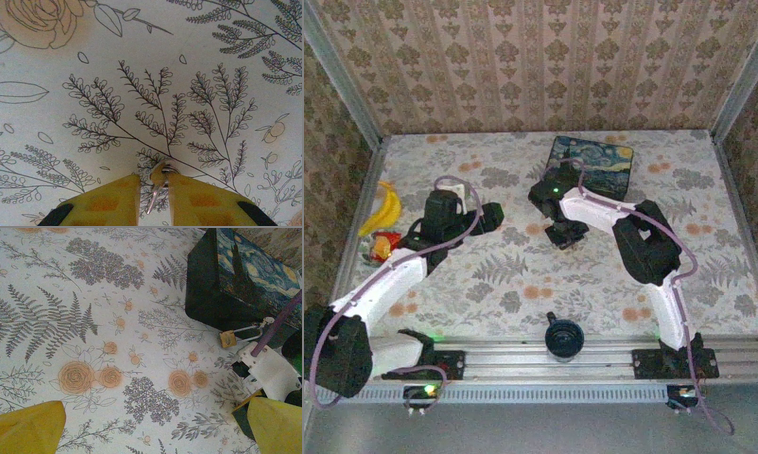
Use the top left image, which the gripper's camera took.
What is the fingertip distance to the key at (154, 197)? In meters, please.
0.014 m
